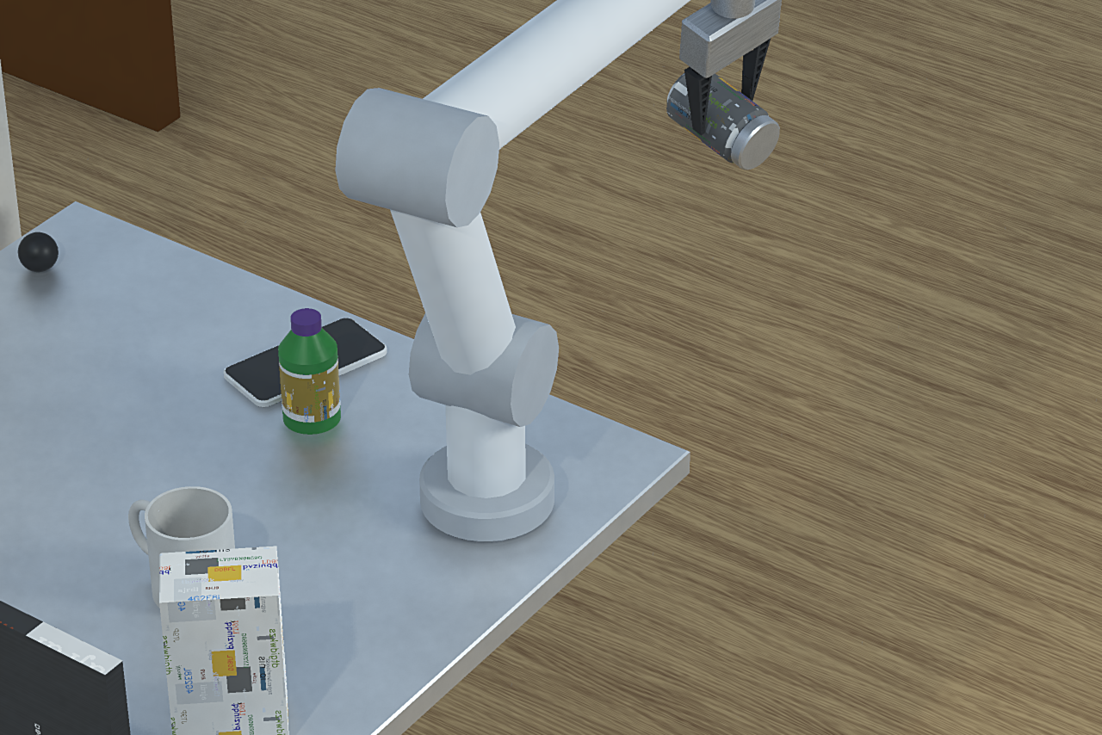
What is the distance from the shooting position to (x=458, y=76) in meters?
2.88

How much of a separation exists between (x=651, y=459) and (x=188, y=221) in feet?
7.06

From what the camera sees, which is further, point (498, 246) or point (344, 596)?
point (498, 246)

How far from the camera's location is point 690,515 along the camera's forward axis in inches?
181.17

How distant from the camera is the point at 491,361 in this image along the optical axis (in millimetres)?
3005

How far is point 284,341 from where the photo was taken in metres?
3.22

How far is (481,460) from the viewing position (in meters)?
3.08

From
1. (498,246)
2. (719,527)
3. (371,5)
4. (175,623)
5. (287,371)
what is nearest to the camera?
(175,623)

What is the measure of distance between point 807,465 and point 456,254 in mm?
1892

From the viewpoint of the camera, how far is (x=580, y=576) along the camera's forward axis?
14.739 ft

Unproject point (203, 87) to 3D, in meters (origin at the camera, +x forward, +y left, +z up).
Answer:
(5.574, 0.591, 0.477)

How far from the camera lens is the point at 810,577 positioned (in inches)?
176.67

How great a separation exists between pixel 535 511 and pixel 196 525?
1.052 ft

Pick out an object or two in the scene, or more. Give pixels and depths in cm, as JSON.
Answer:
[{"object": "ball", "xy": [38, 251], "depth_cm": 346.3}, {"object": "box", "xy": [224, 642], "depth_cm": 280.5}]

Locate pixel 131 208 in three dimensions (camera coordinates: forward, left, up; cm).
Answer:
(526.3, 67.4, 25.5)

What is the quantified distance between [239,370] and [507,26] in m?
2.50

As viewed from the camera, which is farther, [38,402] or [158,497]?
[38,402]

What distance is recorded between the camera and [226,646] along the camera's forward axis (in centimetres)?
280.9
